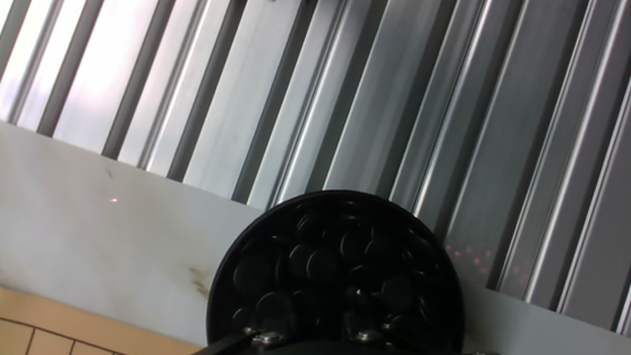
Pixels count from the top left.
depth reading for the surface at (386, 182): 12.0 inches.
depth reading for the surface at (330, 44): 12.2 inches.
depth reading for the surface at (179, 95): 12.1 inches.
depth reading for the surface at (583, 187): 12.0 inches.
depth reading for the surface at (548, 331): 11.8 inches.
